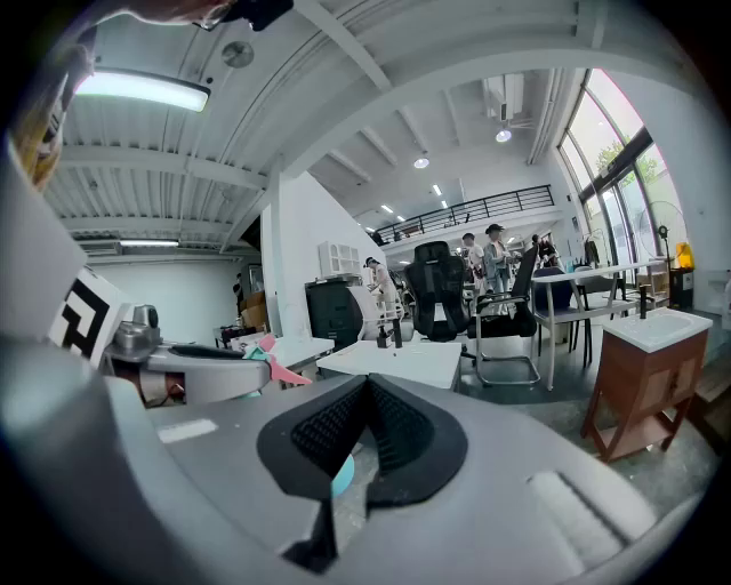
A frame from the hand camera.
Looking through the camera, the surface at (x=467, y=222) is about 490.2 cm away.
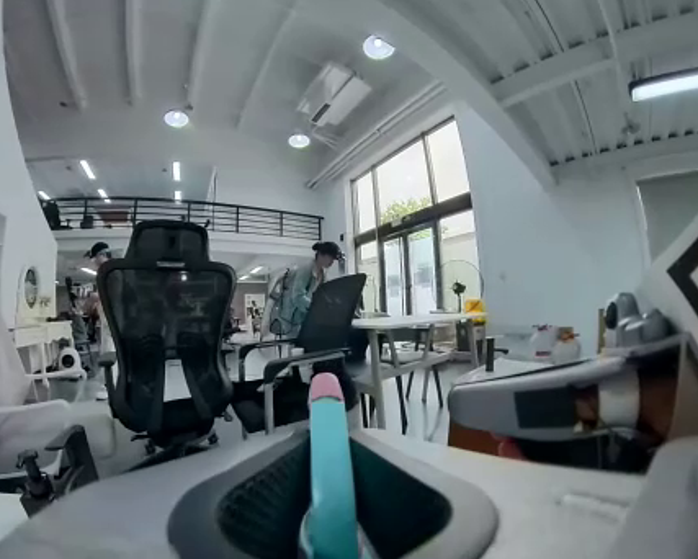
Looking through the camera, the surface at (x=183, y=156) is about 462.9 cm away.
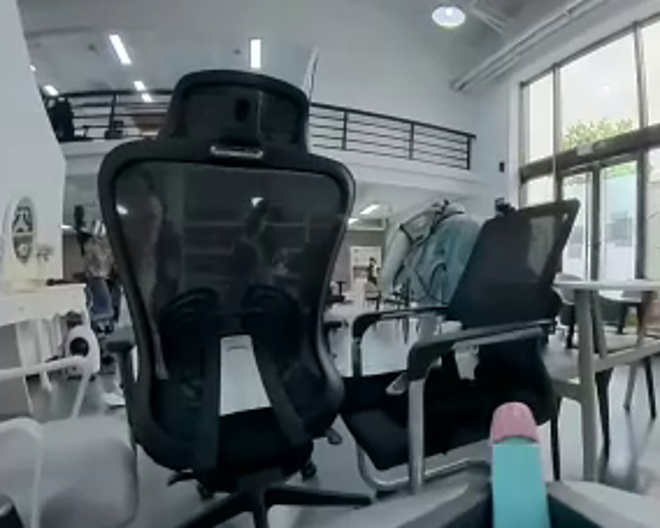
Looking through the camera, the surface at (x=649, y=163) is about 279.2 cm away.
